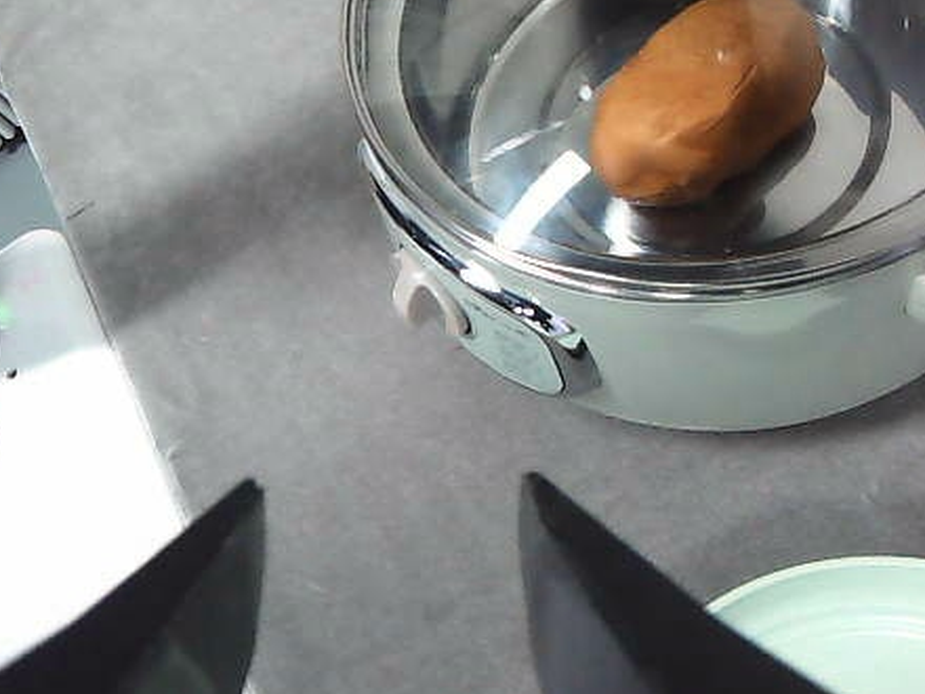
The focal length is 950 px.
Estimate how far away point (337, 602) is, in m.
0.393
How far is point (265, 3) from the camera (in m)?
0.561
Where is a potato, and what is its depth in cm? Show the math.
Location: (722, 83)
Edges: (608, 185), (805, 11)
Size in pixels = √((805 - 608)² + (185 - 11)²) = 263 px
Actual size ≈ 9.1 cm
Depth = focal length · actual size / size in pixels = 950 · 9.1 / 263 = 32.9 cm
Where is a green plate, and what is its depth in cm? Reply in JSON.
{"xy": [923, 642], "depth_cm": 31.7}
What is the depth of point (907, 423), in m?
0.356
